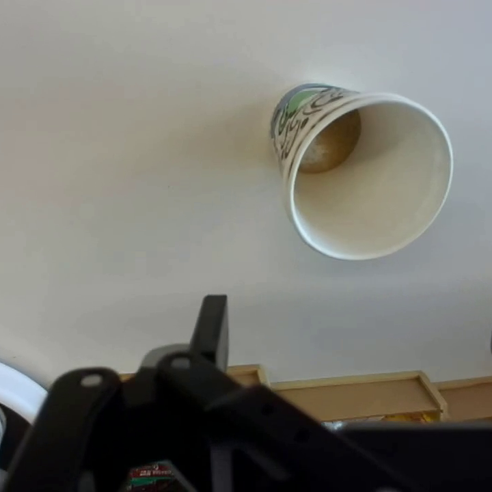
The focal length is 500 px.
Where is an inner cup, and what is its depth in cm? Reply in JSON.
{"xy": [389, 178], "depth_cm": 31.1}
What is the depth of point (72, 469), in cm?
8.4
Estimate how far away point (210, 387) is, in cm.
10.6
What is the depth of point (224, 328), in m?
0.143
